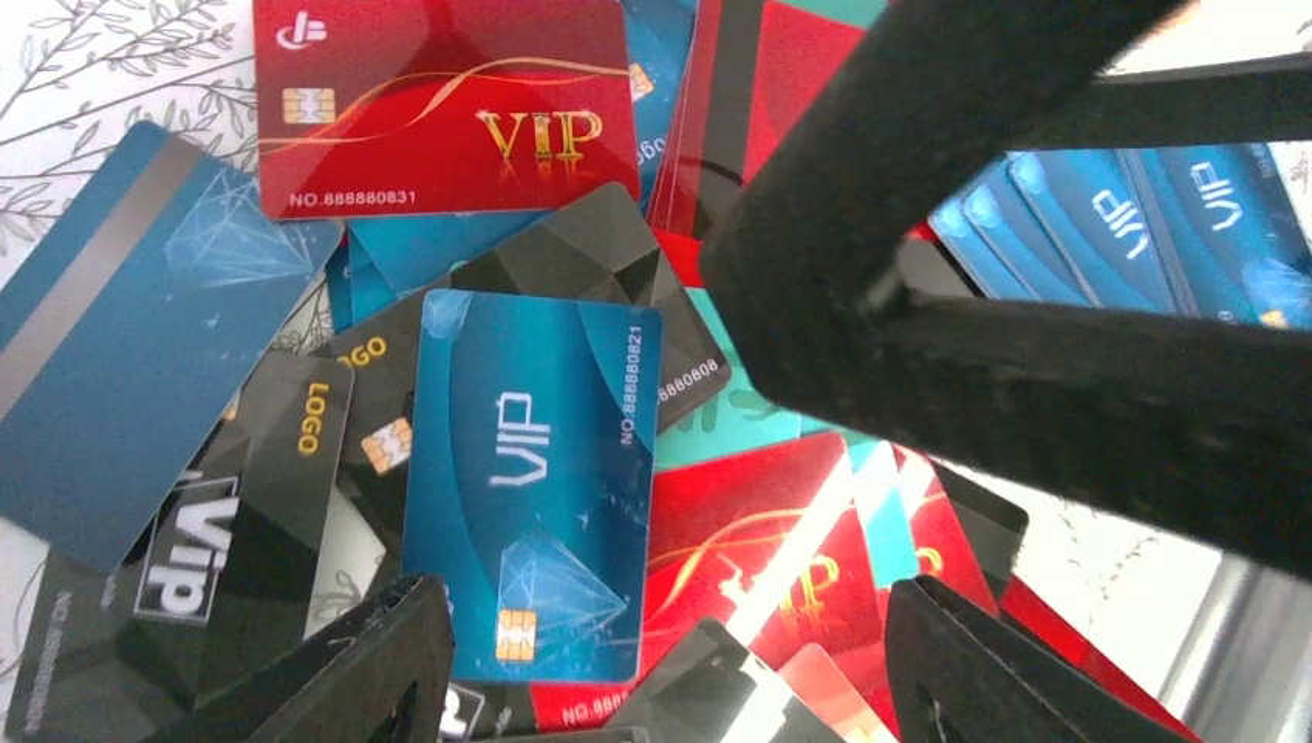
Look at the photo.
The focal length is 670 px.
Q1. Should a centred tool travel towards or away from the right side of the frame to grab the red VIP card at pixel (449, 104)?
1. towards
2. away from
A1. 2.

Q2. Which horizontal direction in the image must a gripper holding the teal VIP card at pixel (740, 421) go to deliver it to the blue card at pixel (539, 367), right or left?
1. left
2. right
A2. 1.

Q3. Turned a quarter turn clockwise, would the red VIP card at pixel (449, 104) sit above the teal VIP card at pixel (740, 421) in the picture?
1. yes
2. no
A3. 1.

